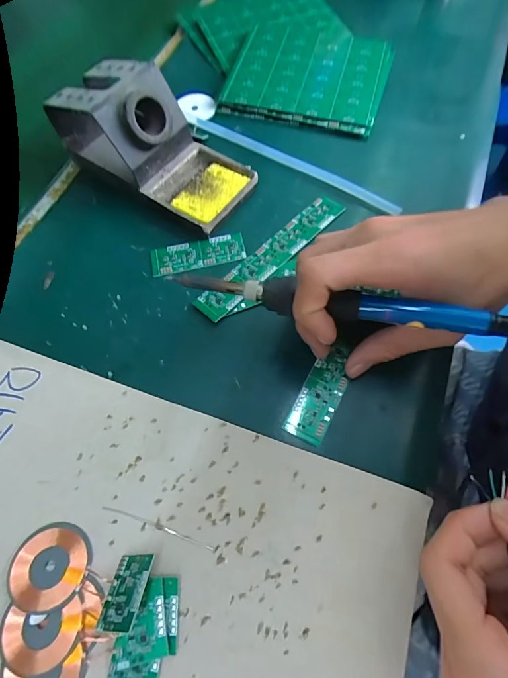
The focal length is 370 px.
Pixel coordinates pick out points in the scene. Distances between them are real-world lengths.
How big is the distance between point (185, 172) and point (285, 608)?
1.036 feet

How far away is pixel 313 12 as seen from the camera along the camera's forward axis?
41.9 cm

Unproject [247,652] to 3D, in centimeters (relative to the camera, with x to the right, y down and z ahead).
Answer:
(-0.3, 15.8, 18.8)

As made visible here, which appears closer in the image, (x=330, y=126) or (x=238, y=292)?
(x=238, y=292)

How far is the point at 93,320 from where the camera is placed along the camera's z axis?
27.2cm

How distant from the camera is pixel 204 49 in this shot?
0.407 metres

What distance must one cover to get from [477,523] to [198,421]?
15.4 centimetres

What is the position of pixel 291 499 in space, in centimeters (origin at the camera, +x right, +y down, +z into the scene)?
(2.2, 9.3, 21.7)

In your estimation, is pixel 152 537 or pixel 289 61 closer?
pixel 152 537

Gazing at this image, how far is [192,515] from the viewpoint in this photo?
0.215 metres

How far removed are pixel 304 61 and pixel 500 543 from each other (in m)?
0.421

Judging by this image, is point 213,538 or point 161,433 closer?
point 213,538

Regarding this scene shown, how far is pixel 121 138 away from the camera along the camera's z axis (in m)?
0.272

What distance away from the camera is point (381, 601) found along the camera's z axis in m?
0.192

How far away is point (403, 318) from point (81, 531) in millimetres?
216

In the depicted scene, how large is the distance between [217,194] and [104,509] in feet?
0.778

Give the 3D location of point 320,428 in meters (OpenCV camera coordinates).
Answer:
(0.041, 0.056, 0.232)

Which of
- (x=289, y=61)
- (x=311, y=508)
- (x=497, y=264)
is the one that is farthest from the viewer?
(x=289, y=61)

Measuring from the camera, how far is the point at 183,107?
1.194 feet

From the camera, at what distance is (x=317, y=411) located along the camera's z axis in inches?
9.31

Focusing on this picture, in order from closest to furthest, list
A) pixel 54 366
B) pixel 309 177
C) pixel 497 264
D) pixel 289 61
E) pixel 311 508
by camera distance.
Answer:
pixel 497 264, pixel 311 508, pixel 54 366, pixel 309 177, pixel 289 61

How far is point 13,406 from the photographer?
245 millimetres
